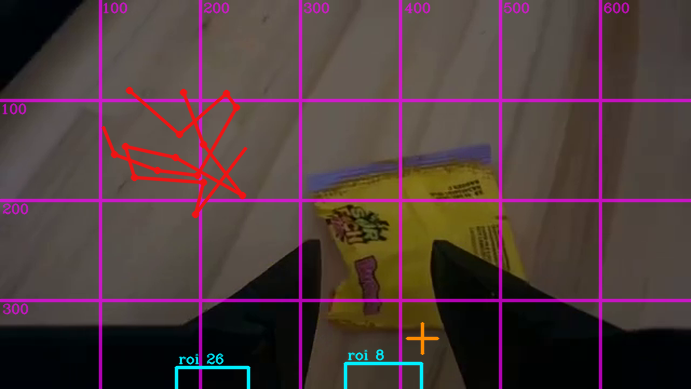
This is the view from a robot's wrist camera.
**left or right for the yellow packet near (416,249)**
Right

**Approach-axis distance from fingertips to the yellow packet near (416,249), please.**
2.1 cm

